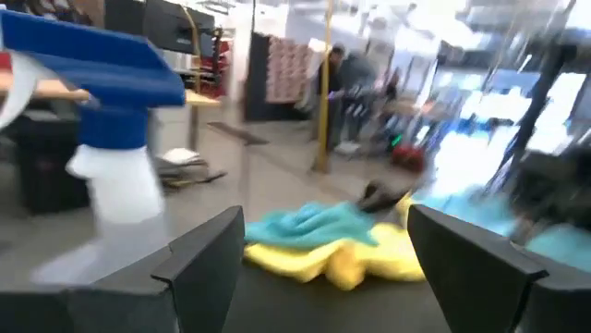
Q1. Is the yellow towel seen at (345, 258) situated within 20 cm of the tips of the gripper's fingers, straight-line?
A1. no

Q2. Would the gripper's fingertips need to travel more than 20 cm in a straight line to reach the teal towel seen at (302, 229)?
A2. yes

